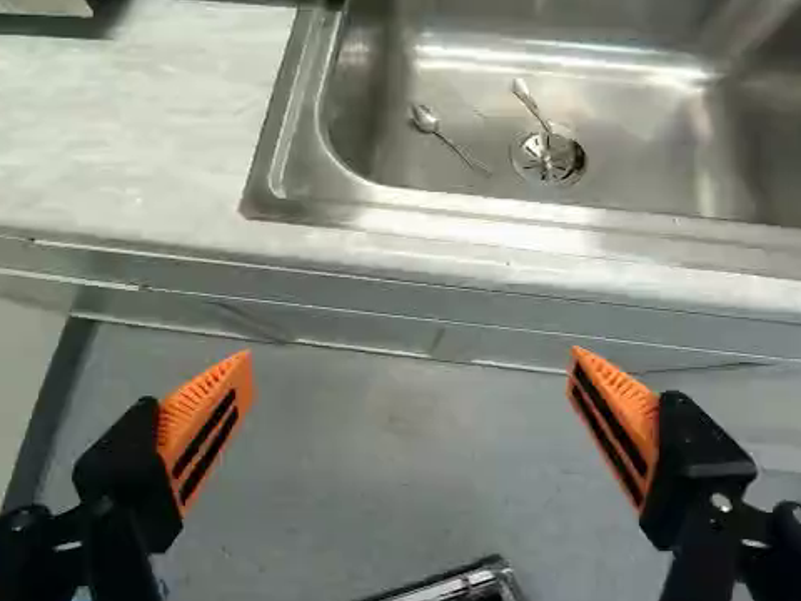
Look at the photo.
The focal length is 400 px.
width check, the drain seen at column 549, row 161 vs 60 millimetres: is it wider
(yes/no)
yes
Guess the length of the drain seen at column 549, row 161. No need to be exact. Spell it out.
one hundred four millimetres
